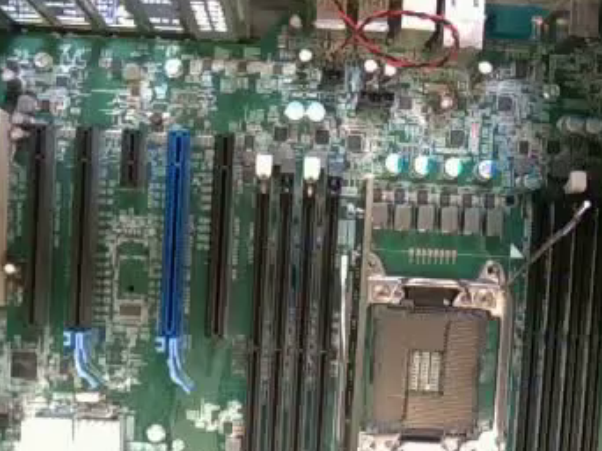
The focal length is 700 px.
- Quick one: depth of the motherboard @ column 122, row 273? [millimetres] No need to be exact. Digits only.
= 308
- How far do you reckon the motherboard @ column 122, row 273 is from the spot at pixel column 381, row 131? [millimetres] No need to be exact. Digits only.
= 132
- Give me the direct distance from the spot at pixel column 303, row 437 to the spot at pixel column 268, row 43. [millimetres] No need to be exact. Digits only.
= 176
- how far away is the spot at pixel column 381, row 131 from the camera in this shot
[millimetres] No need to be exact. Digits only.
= 316
